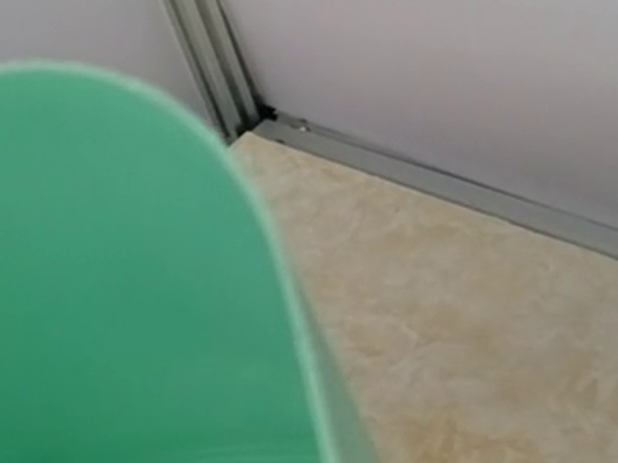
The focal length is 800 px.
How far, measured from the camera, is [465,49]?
48.3cm

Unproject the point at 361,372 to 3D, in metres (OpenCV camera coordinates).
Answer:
(0.030, 0.080, 0.453)

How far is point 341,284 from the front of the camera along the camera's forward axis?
1.661 feet

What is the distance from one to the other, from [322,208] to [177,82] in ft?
0.591

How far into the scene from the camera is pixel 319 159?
0.605 m

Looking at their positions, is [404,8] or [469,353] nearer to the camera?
[469,353]

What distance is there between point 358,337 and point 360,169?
0.527 ft

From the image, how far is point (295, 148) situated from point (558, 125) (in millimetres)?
221

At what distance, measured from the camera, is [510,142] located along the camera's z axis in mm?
514

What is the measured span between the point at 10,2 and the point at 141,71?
125 millimetres

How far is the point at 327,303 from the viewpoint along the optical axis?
0.498m

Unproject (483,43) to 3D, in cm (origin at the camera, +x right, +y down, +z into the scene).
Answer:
(10.4, -11.4, 47.0)

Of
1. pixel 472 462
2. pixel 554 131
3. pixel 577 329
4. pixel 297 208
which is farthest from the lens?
pixel 297 208

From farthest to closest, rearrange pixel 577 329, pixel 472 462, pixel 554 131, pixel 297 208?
pixel 297 208 > pixel 554 131 > pixel 577 329 > pixel 472 462

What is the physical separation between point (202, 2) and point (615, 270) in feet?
1.225

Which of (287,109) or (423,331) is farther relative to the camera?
(287,109)

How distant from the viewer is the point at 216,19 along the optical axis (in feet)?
2.083

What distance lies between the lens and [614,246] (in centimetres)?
47.4

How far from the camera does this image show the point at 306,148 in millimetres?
627

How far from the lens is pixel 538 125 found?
0.484 metres

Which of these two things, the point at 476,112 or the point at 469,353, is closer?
the point at 469,353

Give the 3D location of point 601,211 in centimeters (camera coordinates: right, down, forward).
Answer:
(18.7, -1.4, 49.6)

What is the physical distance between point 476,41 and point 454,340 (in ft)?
0.589
